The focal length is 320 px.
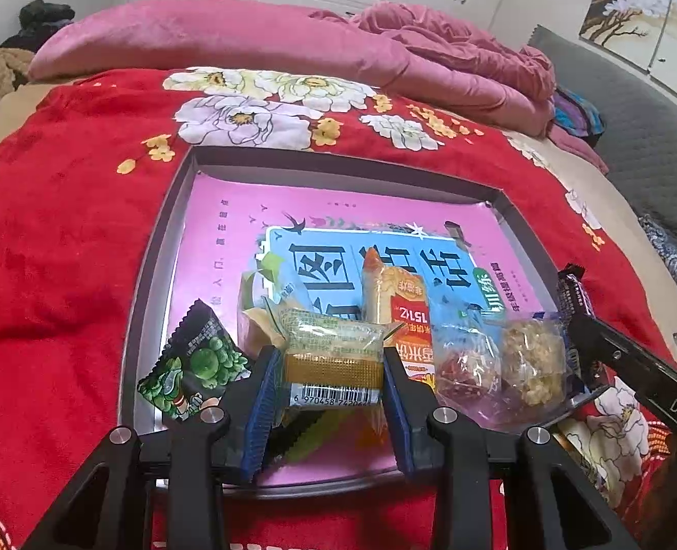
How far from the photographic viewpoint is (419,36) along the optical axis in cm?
57.2

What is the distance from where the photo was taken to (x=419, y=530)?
11.4 cm

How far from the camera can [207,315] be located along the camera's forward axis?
12.8 cm

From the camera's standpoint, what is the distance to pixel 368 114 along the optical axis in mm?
381

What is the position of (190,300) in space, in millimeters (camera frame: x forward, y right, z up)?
(163, -83, -15)

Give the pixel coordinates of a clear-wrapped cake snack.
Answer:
[334,358]

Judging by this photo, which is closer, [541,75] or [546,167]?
[546,167]

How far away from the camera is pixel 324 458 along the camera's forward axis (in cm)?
12.5

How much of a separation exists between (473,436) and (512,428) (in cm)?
10.2

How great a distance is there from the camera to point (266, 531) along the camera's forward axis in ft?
0.328

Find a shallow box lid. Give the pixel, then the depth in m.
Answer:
(160, 251), 0.158 m

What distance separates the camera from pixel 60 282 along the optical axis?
138 mm

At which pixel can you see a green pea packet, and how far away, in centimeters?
[195, 368], 11.7 centimeters

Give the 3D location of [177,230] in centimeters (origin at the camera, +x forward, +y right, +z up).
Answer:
(18.5, -10.4, 2.9)

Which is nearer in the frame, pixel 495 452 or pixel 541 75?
pixel 495 452

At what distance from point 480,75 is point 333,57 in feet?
1.415

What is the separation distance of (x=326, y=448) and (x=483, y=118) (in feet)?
2.614

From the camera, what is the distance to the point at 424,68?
53.0 centimetres

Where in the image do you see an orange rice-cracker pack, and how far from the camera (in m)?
(395, 302), 0.156 m

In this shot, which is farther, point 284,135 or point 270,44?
point 270,44

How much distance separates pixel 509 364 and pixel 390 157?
24.1 centimetres
